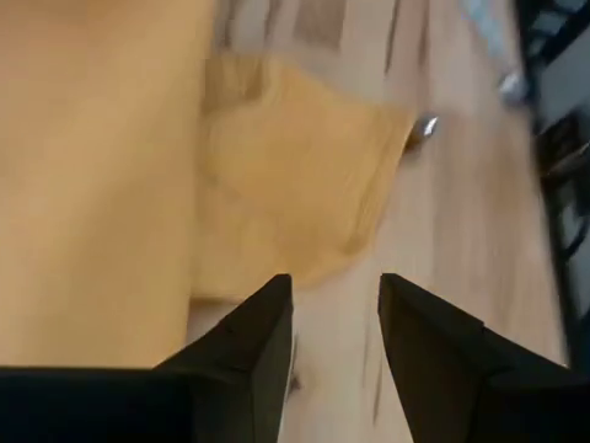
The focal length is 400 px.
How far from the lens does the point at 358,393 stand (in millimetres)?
235

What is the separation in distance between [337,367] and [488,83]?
0.316 meters

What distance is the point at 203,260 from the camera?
25.1cm

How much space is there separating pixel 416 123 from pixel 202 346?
0.321 m

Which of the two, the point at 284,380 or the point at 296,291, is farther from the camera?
the point at 296,291

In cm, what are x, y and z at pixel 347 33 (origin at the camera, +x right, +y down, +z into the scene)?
(4.9, -17.8, 37.9)

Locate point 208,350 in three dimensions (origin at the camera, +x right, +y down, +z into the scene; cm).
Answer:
(-1.4, 2.1, 6.4)

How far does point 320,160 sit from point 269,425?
24.6 cm

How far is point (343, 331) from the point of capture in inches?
9.83

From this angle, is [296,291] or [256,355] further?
[296,291]

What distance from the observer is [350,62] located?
36.2 cm

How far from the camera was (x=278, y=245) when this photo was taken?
0.266m

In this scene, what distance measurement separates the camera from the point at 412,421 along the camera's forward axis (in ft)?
0.268

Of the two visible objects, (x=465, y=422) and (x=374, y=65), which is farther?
(x=374, y=65)

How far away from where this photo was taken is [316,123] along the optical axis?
320mm

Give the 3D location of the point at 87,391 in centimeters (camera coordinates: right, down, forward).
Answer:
(-1.8, 1.5, 3.4)

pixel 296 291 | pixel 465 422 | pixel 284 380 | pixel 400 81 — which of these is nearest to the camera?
pixel 465 422

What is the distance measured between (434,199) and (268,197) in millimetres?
131

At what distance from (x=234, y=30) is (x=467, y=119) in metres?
0.223

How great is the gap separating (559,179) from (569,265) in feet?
0.229

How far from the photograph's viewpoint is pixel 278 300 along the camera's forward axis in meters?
0.086

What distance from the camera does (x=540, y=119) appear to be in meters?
0.374

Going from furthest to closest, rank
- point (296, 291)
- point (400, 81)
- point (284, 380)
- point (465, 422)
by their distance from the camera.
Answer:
point (400, 81) > point (296, 291) > point (284, 380) > point (465, 422)
